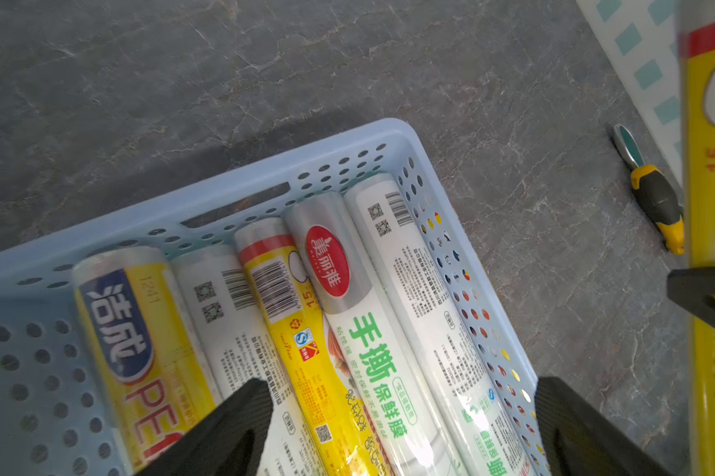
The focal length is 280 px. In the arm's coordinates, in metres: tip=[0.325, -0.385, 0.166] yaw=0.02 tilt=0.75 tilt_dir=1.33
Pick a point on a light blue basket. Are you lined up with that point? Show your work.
Light blue basket: pixel (69, 441)
Going straight down, the gripper lands at: (363, 356)
Gap right in the image: about -0.150 m
Gap up in the image: about -0.031 m
Image right, in the arm's axes = (cos(yaw), sin(yaw)) = (cos(0.02), sin(0.02)) = (1.000, 0.020)
Image up, in the arm's axes = (-sin(yaw), cos(yaw)) = (-0.020, 1.000)
Move = gap right * image right + gap up * image up = -0.150 * (1.000, 0.020) + (-0.031) * (-0.020, 1.000) = (-0.149, -0.034) m
New position = tip + move = (0.325, -0.385) + (-0.149, -0.034) = (0.176, -0.419) m
Length of the move = sqrt((-0.149)^2 + (-0.034)^2) = 0.153 m
Lined up (within 0.02 m)? 0.153 >= 0.02, so no
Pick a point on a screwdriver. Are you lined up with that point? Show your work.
Screwdriver: pixel (652, 189)
Going straight down, the gripper lands at: (363, 356)
Gap right in the image: about 0.337 m
Gap up in the image: about 0.159 m
Image right, in the arm's axes = (cos(yaw), sin(yaw)) = (cos(0.02), sin(0.02)) = (1.000, 0.020)
Image up, in the arm's axes = (-sin(yaw), cos(yaw)) = (-0.020, 1.000)
Move = gap right * image right + gap up * image up = 0.337 * (1.000, 0.020) + 0.159 * (-0.020, 1.000) = (0.334, 0.166) m
New position = tip + move = (0.325, -0.385) + (0.334, 0.166) = (0.659, -0.219) m
Length of the move = sqrt(0.334^2 + 0.166^2) = 0.373 m
Lined up (within 0.02 m)? 0.373 >= 0.02, so no
